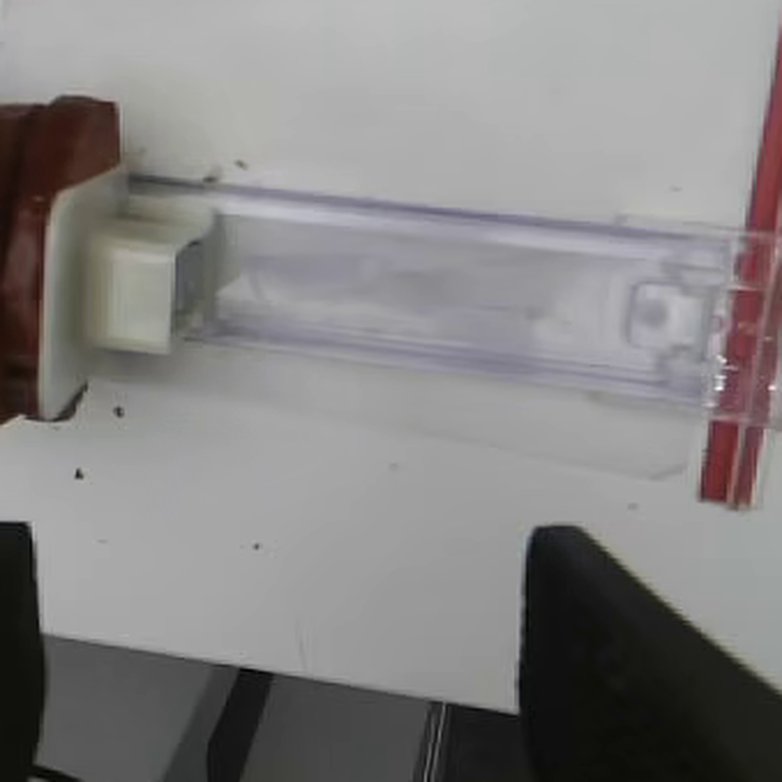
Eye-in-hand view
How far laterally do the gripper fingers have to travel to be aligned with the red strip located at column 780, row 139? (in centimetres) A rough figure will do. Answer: Right 10 cm
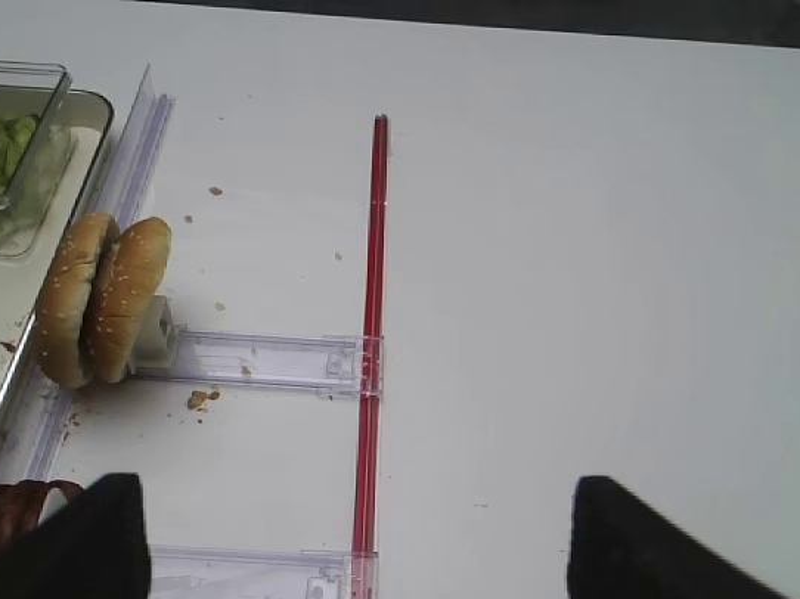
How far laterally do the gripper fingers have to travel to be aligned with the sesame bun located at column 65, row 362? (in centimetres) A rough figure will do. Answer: Left 14 cm
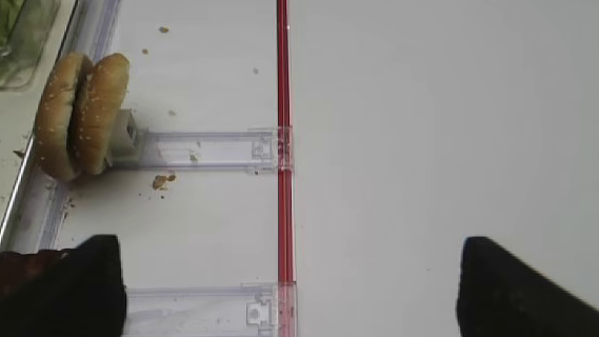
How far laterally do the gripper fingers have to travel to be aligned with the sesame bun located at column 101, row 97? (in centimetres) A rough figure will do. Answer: Left 12 cm
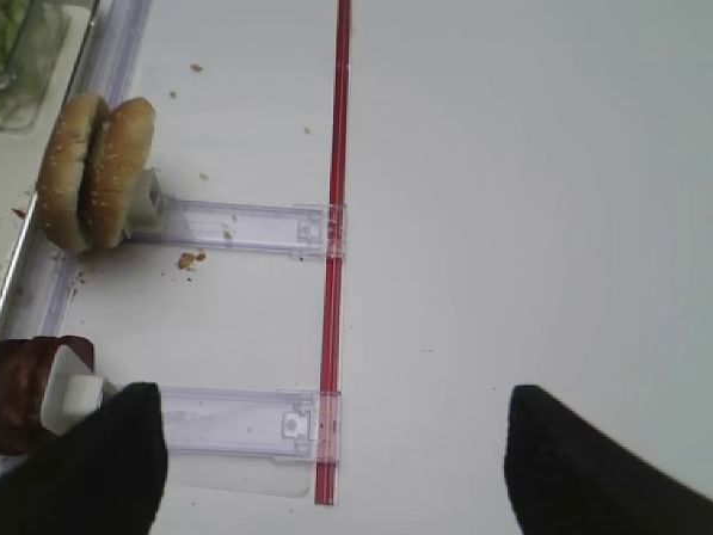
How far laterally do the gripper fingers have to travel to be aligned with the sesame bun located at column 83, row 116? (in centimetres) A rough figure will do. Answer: Left 13 cm
